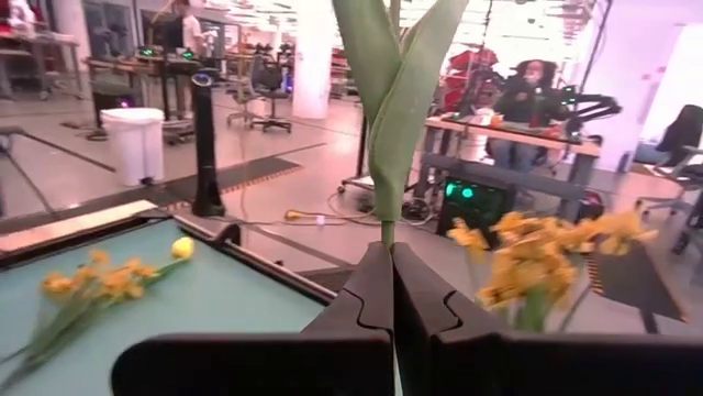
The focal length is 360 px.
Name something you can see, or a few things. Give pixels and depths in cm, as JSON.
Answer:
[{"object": "leaves", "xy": [398, 88], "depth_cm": 11.9}]

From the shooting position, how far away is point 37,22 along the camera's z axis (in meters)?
4.148

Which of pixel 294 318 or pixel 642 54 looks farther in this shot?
pixel 642 54

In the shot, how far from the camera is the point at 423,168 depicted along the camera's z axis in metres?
2.996

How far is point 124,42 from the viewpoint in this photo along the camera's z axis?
4.192 metres

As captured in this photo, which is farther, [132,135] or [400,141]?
[132,135]

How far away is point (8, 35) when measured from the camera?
4130mm

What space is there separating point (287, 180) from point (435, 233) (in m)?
1.547

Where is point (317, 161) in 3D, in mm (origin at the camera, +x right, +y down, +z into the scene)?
(-457, -418, 4102)

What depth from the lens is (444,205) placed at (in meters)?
2.723

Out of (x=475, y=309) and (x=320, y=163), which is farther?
(x=320, y=163)

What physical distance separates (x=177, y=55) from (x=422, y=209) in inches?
129.75

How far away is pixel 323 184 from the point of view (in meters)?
3.497

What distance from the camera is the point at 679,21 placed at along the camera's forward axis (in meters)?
3.643

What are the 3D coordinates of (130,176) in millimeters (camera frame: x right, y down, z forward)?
(-1902, -175, 2953)

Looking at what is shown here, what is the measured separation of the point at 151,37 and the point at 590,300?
15.835 feet

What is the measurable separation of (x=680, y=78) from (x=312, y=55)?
4.142 m

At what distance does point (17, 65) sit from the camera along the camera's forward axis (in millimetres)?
4248
